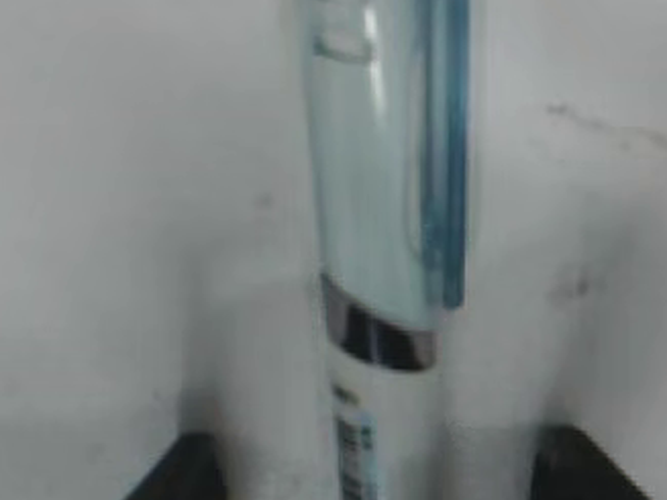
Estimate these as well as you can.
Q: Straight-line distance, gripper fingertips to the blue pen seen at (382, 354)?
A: Distance from the claw tips to the blue pen seen at (382, 354) is estimated at 2.6 centimetres.
